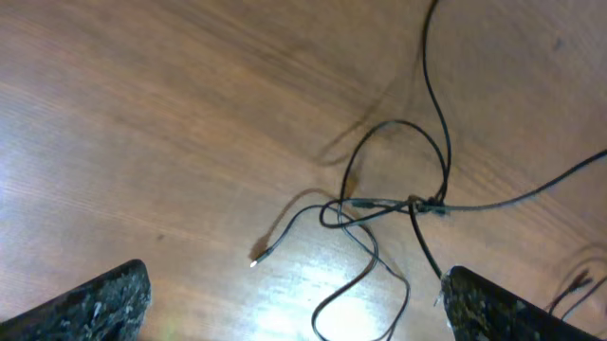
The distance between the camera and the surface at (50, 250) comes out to 263 millimetres.
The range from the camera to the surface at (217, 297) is 317 millimetres.
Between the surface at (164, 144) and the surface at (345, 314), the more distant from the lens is the surface at (345, 314).
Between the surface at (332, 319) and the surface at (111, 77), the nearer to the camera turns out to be the surface at (111, 77).
